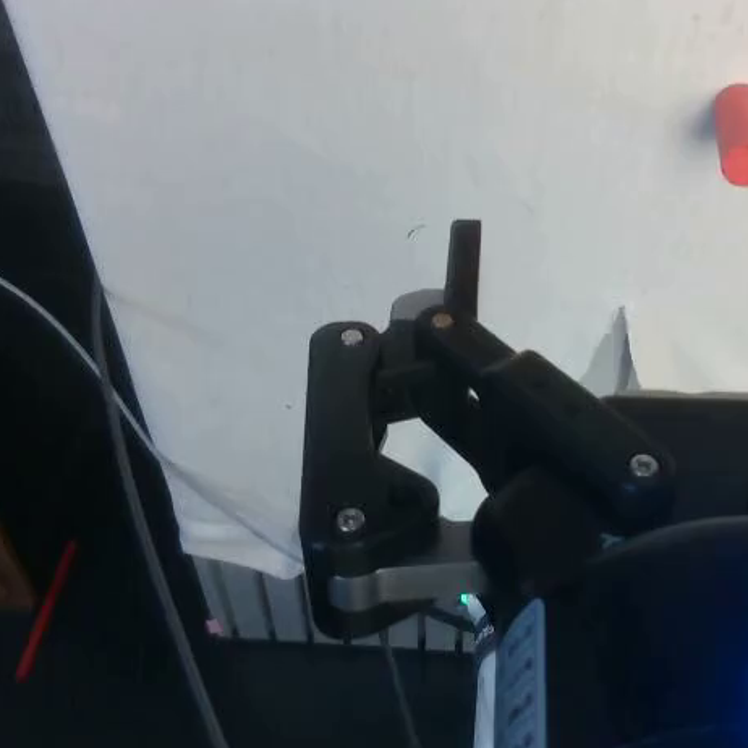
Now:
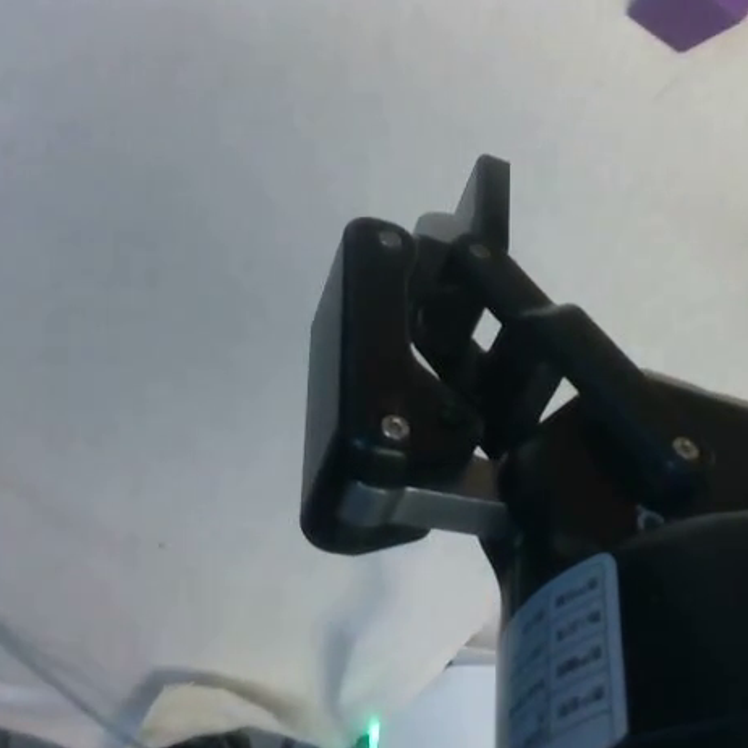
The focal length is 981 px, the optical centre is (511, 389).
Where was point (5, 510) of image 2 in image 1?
[177, 394]
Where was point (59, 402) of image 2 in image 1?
[192, 310]
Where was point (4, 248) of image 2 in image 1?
[130, 206]
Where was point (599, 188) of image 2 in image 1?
[519, 93]
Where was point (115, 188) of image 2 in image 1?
[189, 152]
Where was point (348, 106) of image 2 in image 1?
[324, 66]
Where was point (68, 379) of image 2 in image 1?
[194, 292]
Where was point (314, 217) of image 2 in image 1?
[324, 150]
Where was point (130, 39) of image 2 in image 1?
[172, 49]
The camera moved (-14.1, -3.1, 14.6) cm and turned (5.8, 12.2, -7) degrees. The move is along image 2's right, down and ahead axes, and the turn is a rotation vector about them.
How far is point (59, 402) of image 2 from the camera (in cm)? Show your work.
Same point in image 1: (192, 310)
Lens distortion: small
Without the rotation = (192, 310) rotated by (-5.8, -12.2, 7) degrees = (-50, 351)
Parallax in x = -50 − 59 = -109 px
Pixels from centre = -50 − 511 = -561 px
Depth = (focal length × move right − pixels from centre × move ahead) / parallax = (981 × (-14.1) − (-561) × 14.6) / (-109) = (-13832.1 − (-8190.6)) / (-109) = -5641.5 / (-109) = 51.8 cm
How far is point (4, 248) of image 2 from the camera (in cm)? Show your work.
Same point in image 1: (130, 206)
Lens distortion: small
Without the rotation = (130, 206) rotated by (-5.8, -12.2, 7) degrees = (-104, 230)
Parallax in x = -104 − 4 = -108 px
Pixels from centre = -104 − 511 = -615 px
Depth = (focal length × move right − pixels from centre × move ahead) / parallax = (981 × (-14.1) − (-615) × 14.6) / (-108) = (-13832.1 − (-8979)) / (-108) = -4853.1 / (-108) = 44.9 cm
